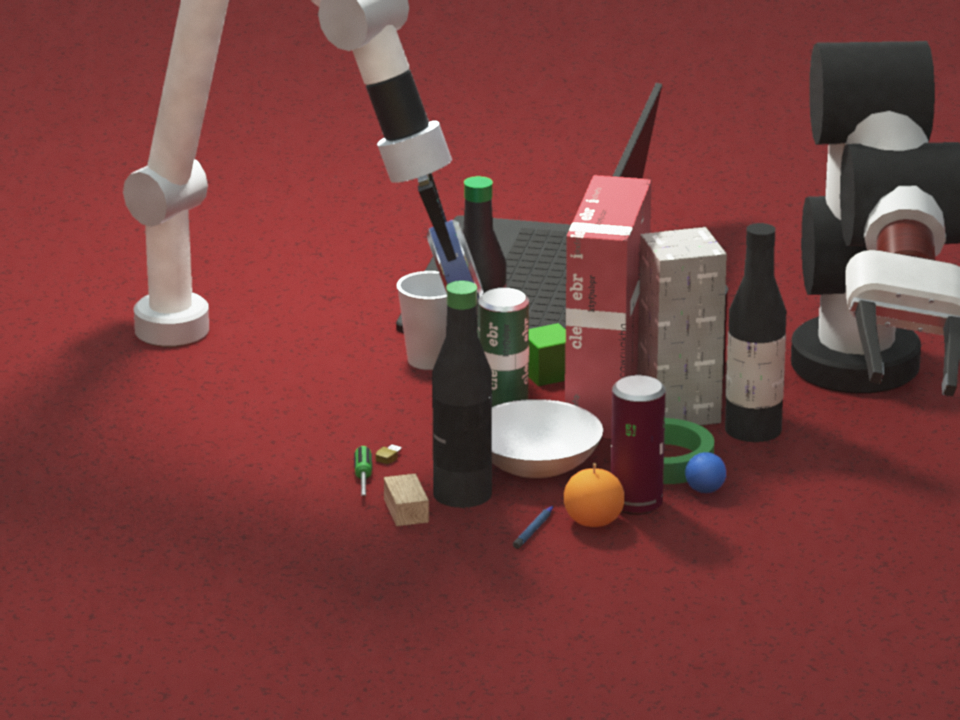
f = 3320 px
Query: What is the true 3D distance from the block at (406,499) to the cup at (423,317)? No need to be exact.
Result: 0.3 metres
Query: What's the distance between the USB stick at (388,454) and point (184,57)? No need to be exact.
Result: 0.5 metres
Query: How far into the scene is the block at (406,499), counting from the camera? No need to be exact.
Result: 3.3 metres
Query: Estimate depth: point (184,57). No need to be exact.
Result: 3.5 metres
Query: Given 2 metres, is point (431,61) nearer the camera than that?
Result: no
Query: Tell me the distance from the viewpoint to the cup at (423,317). No need to be exact.
Result: 3.6 metres
Query: Give me the depth of the USB stick at (388,454). No need to be exact.
Result: 3.4 metres
Query: Along the viewing direction, how far away is point (601,518)? No need to be exact.
Result: 3.3 metres
